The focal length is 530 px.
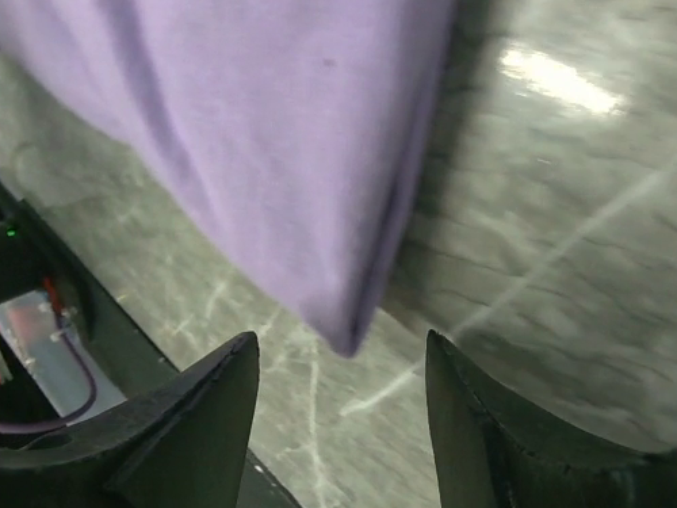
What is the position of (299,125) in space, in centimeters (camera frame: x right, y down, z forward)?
(-0.9, -3.0, 12.8)

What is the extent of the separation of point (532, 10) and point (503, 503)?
8.7 cm

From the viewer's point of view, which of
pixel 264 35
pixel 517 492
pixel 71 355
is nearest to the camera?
pixel 517 492

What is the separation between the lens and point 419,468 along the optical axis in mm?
189

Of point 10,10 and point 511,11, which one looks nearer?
point 511,11

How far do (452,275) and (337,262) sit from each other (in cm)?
3.1

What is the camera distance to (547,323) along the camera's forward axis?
125 millimetres

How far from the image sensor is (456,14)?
0.370ft

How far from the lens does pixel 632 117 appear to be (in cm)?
9.5

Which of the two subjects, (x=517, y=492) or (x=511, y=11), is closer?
(x=517, y=492)

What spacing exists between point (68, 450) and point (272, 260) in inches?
3.46

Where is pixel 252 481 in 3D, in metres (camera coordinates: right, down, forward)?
(-0.053, 0.141, 0.325)

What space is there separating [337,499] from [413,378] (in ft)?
0.38

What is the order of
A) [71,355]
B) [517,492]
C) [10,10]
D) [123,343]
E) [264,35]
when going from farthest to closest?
1. [71,355]
2. [123,343]
3. [10,10]
4. [264,35]
5. [517,492]

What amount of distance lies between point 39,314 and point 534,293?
0.65 m

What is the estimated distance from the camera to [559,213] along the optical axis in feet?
0.37

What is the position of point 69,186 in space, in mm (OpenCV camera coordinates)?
(-177, -44, 358)

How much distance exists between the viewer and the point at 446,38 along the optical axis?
0.11 meters

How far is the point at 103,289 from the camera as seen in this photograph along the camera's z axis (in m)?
0.41

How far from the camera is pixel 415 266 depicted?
0.15 metres

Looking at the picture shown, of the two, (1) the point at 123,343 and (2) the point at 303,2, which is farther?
(1) the point at 123,343

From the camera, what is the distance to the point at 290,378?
235mm

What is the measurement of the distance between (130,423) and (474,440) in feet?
0.18
